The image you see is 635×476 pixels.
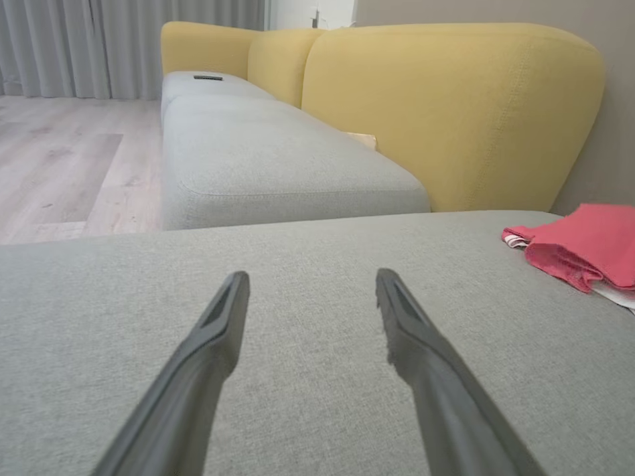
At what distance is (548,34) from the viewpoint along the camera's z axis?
24.60 inches

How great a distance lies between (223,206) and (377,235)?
0.29 m

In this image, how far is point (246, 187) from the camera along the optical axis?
1.925ft

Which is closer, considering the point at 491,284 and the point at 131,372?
the point at 131,372

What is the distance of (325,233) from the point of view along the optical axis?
38.8 cm

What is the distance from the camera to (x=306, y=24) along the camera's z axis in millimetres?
2296

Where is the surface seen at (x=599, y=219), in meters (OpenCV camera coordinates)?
(0.355, -0.024, 0.408)

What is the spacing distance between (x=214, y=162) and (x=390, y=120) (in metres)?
0.54

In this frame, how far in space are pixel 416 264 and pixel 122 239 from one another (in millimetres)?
308

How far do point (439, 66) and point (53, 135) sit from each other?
84.22 inches

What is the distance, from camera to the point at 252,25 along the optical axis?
3319mm

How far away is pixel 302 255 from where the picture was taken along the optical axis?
0.33 metres

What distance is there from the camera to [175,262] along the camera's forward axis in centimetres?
29.6

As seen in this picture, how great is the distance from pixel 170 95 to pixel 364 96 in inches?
38.46

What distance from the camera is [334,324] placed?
0.24 meters

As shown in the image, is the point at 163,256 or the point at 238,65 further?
the point at 238,65

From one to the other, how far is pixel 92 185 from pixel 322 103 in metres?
1.00

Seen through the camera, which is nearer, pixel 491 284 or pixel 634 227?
pixel 491 284

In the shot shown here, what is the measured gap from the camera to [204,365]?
7.1 centimetres

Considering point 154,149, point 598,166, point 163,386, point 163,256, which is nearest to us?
point 163,386

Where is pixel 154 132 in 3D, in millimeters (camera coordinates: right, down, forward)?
(-1088, -707, 2163)

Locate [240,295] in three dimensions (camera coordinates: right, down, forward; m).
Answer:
(-0.023, 0.017, 0.095)

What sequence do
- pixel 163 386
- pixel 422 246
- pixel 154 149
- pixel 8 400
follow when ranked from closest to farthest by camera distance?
pixel 163 386
pixel 8 400
pixel 422 246
pixel 154 149
